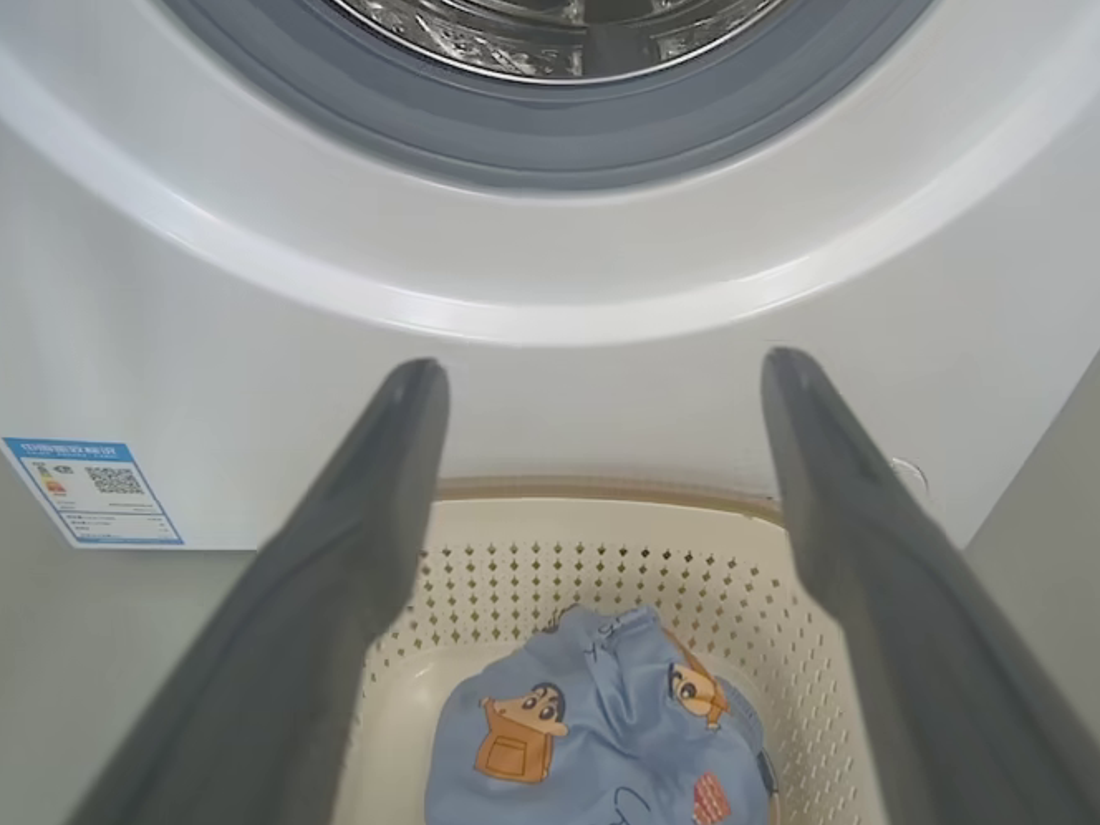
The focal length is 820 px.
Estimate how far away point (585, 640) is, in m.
0.404
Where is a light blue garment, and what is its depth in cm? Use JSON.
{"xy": [580, 718], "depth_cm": 37.4}
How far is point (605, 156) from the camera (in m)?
0.352
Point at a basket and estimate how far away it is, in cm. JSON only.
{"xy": [529, 557], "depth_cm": 45.8}
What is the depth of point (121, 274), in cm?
35.5
